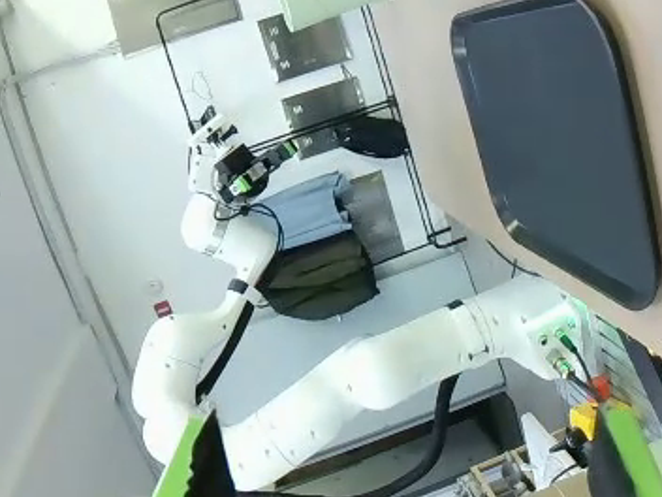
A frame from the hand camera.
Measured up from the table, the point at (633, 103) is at 0.0 in.
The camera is 10.0 in above the table.
